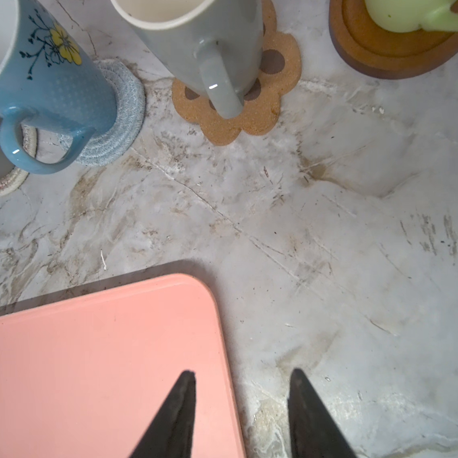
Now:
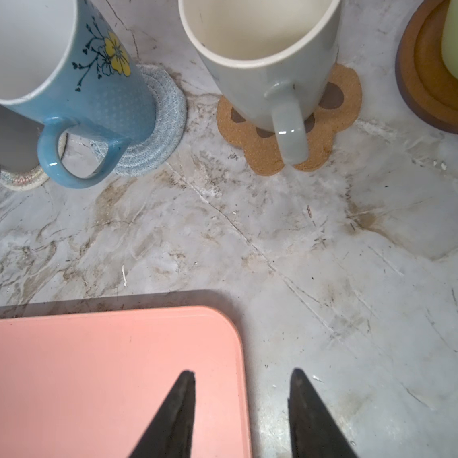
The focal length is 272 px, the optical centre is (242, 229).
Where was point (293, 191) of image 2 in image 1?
[249, 155]
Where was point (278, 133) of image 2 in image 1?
[209, 89]
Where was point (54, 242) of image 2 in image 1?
[35, 240]
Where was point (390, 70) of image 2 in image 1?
[324, 30]
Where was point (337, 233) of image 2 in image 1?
[293, 187]
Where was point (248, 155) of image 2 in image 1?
[204, 128]
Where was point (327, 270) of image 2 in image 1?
[288, 223]
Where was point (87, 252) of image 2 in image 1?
[67, 244]
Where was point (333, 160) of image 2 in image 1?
[282, 121]
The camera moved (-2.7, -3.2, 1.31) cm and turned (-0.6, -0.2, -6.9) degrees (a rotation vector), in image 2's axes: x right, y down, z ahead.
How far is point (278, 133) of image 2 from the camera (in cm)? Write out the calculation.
Same point in image 1: (209, 89)
Lens distortion: small, but non-square pixels can throw off triangulation
Depth: about 13.2 cm
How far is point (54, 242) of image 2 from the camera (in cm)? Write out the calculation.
Same point in image 1: (35, 240)
Lens distortion: small
Without the rotation = (35, 240) rotated by (0.6, 0.2, 6.9) degrees = (37, 212)
Disparity in y = 212 - 242 = -30 px
Pixels from centre = 212 - 229 = -17 px
Depth = (focal length * move down - pixels from centre * move ahead) / disparity = (272 * (-3.2) - (-17) * 1.31) / (-30) = (-870.4 - (-22.27)) / (-30) = -848.13 / (-30) = 28.3 cm
